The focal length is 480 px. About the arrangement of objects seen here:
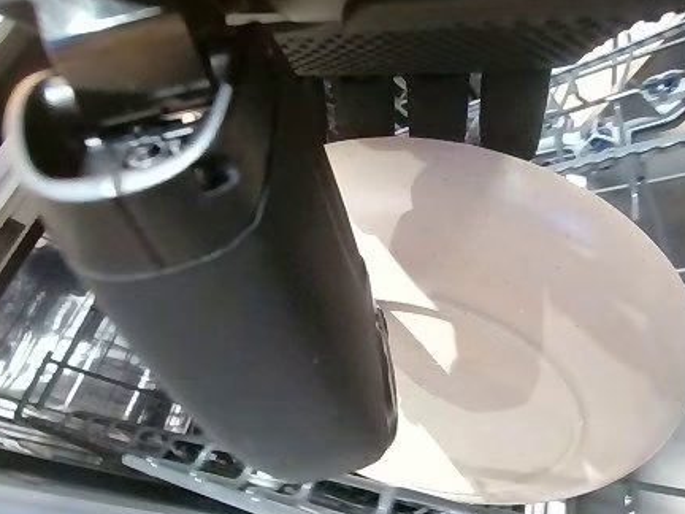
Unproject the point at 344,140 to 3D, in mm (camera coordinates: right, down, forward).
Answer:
(1, -29, 120)

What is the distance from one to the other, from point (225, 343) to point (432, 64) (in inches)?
2.17

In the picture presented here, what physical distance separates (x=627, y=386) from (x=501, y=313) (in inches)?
1.78

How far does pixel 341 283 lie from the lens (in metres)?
0.069

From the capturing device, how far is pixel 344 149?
11.8cm

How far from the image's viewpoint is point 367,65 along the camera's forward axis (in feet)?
0.269

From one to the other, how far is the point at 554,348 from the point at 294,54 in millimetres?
96

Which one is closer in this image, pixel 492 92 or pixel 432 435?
pixel 492 92

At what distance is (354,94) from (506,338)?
7.2 centimetres

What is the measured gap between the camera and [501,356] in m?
0.126

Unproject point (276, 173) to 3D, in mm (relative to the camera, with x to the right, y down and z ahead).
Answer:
(-7, -10, 56)

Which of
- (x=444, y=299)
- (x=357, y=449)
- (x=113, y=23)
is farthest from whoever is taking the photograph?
(x=444, y=299)

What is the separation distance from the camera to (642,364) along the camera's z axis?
12.2 centimetres

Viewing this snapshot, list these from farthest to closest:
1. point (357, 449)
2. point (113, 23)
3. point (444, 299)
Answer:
point (444, 299) > point (357, 449) > point (113, 23)

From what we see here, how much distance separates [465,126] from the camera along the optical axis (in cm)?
12.8

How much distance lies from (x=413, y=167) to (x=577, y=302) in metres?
0.053

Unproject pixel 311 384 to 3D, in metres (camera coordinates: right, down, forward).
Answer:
(-0.005, 0.019, 0.073)

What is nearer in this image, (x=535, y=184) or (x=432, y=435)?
(x=535, y=184)

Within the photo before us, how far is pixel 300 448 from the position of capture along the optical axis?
0.081 m

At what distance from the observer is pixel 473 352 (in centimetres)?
12.7

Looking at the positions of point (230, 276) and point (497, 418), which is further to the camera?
point (497, 418)

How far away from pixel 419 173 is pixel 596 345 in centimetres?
6.5

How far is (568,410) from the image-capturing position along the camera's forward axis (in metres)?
0.134
